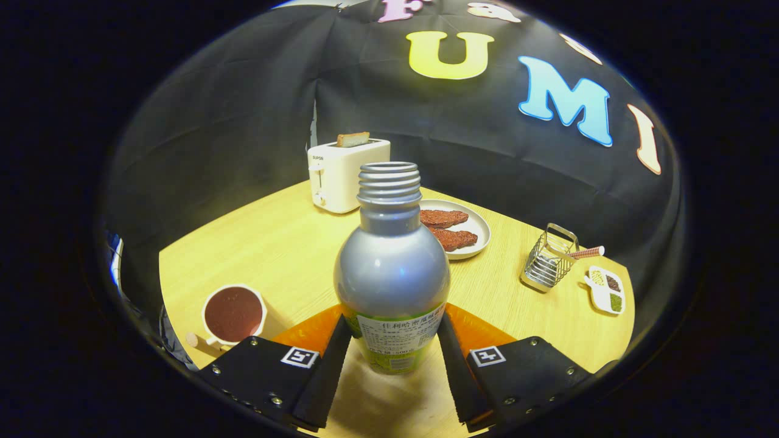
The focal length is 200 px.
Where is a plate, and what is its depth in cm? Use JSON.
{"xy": [475, 225], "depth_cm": 40.7}
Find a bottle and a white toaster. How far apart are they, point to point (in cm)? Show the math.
Bottle: at (391, 278), depth ≈ 8.1 cm
White toaster: at (336, 162), depth ≈ 39.0 cm
Gap in the image plane ≈ 21.8 cm
Depth gap = 39.0 − 8.1 = 30.9 cm
Total distance = √(gap in the image plane² + depth gap²) = √(21.8² + 30.9²) = 37.8 cm
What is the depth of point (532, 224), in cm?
53.7
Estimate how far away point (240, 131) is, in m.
0.569
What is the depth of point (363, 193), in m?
0.083
